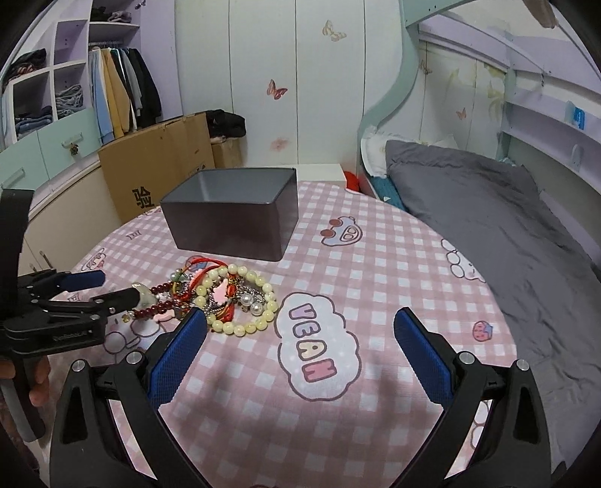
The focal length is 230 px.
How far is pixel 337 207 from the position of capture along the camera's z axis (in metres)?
0.322

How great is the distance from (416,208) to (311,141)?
32.88 inches

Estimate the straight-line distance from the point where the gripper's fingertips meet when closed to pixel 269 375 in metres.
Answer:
0.061

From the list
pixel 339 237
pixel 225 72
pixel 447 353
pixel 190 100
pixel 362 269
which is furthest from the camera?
pixel 190 100

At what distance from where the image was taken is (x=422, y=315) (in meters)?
0.174

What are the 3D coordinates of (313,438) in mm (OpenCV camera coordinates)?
(9, 119, 106)

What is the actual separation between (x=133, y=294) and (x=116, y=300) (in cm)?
2.0

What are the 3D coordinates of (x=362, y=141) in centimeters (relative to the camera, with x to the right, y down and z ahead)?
(37.1, -61.0, 124.5)

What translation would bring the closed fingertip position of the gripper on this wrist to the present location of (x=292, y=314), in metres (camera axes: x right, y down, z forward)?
(-0.007, 0.021, 0.057)

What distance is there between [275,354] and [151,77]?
5.290ft

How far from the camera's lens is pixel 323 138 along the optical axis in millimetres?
1313

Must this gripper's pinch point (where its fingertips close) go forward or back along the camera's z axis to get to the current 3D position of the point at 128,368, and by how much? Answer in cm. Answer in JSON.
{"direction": "back", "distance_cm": 7.5}

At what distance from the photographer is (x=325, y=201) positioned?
0.334 meters

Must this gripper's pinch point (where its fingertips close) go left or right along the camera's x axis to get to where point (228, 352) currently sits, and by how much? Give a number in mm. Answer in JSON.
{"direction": "left", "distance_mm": 55}

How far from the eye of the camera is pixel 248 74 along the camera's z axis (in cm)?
106.9

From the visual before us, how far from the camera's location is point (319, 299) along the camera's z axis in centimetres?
19.7

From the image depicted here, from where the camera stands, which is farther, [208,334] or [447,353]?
[208,334]

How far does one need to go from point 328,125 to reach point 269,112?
36.7cm

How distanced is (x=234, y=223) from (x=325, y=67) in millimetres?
1294

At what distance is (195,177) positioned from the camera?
274 mm

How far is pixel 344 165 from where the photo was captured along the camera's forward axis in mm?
1410

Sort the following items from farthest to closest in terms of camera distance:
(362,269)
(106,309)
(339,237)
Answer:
(339,237)
(362,269)
(106,309)

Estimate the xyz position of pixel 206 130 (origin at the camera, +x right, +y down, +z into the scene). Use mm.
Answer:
(-429, -529, 921)

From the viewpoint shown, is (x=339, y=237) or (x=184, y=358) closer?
(x=184, y=358)

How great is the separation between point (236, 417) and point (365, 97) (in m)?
1.467

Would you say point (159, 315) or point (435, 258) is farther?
point (435, 258)

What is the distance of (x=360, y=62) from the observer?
99.2 centimetres
